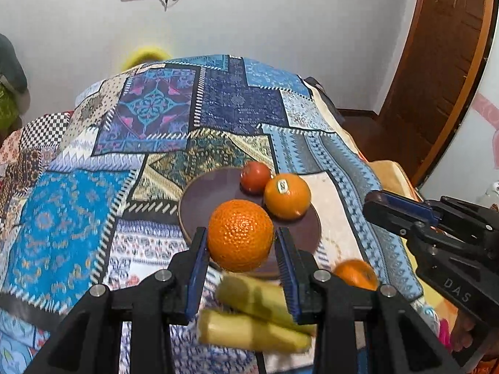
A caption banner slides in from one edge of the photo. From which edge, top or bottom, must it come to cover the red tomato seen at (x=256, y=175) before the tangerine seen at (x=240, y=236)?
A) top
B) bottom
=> A
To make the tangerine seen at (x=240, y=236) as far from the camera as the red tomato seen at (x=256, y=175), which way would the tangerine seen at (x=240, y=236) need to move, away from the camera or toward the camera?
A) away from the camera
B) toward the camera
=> A
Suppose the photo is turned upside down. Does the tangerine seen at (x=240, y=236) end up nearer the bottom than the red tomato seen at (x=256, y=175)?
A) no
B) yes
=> A
